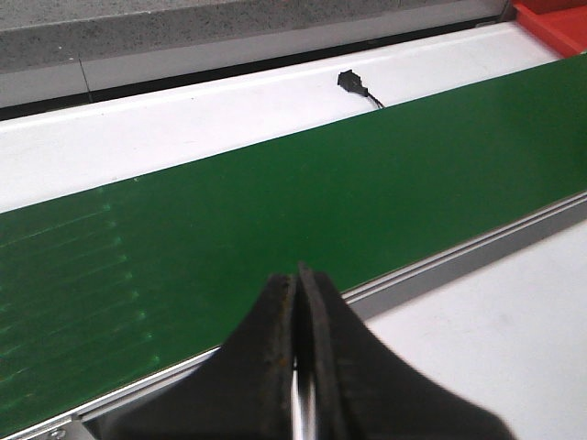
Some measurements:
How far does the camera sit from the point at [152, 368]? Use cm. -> 25.2 centimetres.
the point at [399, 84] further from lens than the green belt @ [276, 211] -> Yep.
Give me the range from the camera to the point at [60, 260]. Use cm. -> 29.0 centimetres.
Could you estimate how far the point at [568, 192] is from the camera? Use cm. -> 36.9 centimetres.
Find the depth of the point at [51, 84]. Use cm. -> 45.8 centimetres.
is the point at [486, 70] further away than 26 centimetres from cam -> Yep.
